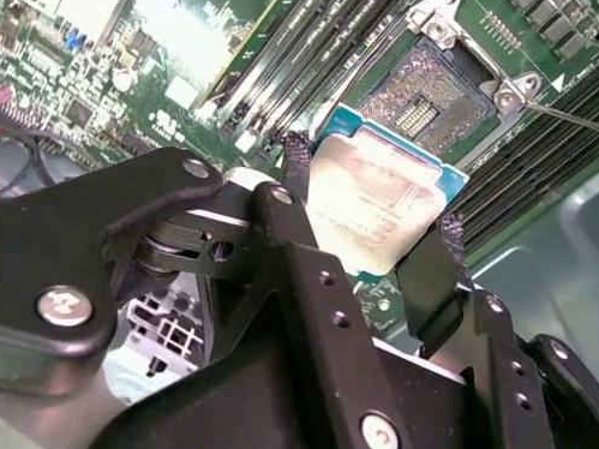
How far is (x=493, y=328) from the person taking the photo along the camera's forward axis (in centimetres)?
10.7

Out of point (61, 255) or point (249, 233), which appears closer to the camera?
point (61, 255)

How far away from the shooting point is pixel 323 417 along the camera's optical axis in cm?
6.1

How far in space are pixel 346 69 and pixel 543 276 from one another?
0.459 feet

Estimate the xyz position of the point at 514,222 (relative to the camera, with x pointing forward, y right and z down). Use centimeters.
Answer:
(25.6, 11.8, -0.1)

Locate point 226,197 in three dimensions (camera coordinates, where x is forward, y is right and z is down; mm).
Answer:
(112, -17, -6)

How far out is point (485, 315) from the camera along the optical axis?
0.111 metres

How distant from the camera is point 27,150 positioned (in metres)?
0.268

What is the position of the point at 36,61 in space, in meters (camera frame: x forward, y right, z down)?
(0.243, -0.129, -0.080)

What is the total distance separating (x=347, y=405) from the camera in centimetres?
6.2

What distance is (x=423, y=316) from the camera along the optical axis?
0.434ft

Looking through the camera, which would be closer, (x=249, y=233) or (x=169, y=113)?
(x=249, y=233)

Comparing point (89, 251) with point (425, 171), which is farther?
point (425, 171)

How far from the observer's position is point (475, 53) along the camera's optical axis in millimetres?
212

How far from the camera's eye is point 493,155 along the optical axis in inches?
9.39

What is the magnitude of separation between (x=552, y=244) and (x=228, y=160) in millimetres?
175

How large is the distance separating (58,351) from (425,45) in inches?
7.88

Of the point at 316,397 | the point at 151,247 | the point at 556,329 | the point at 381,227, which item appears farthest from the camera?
the point at 556,329

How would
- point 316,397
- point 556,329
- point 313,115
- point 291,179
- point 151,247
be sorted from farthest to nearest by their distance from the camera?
1. point 313,115
2. point 556,329
3. point 291,179
4. point 151,247
5. point 316,397

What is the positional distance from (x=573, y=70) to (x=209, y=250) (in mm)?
197

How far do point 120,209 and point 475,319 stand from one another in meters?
0.080

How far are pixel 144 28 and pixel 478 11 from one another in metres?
0.151

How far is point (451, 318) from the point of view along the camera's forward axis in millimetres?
120
